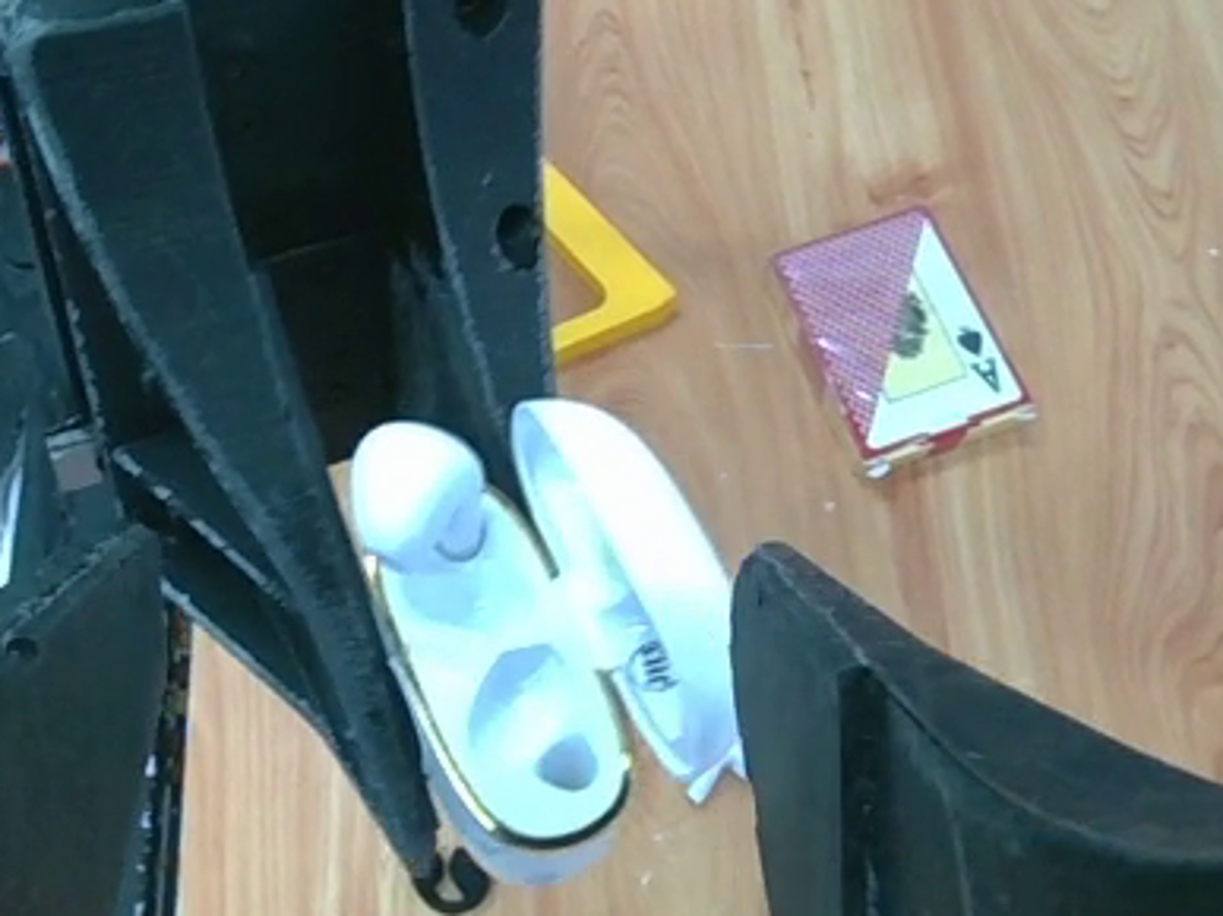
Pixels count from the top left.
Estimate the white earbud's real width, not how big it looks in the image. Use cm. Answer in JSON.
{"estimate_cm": 1.7}
